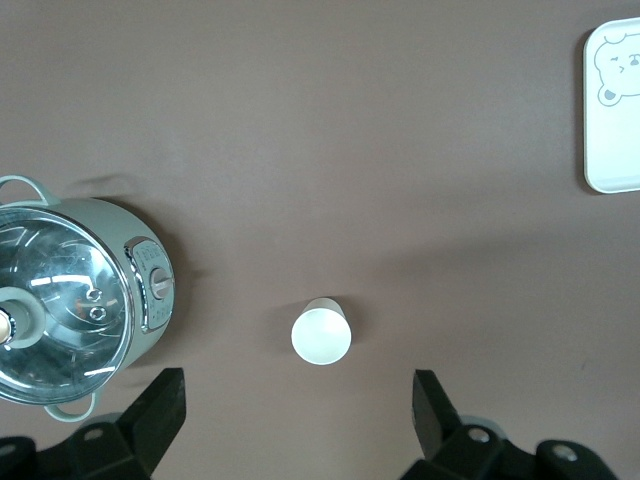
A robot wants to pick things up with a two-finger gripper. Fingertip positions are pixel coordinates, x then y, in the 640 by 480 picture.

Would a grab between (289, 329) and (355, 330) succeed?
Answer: Yes

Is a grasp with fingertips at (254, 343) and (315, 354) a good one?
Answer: No

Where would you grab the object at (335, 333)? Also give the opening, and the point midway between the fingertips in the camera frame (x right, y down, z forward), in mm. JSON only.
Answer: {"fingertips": [[289, 324], [355, 331]], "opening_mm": 90, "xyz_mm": [-1, 114, 528]}

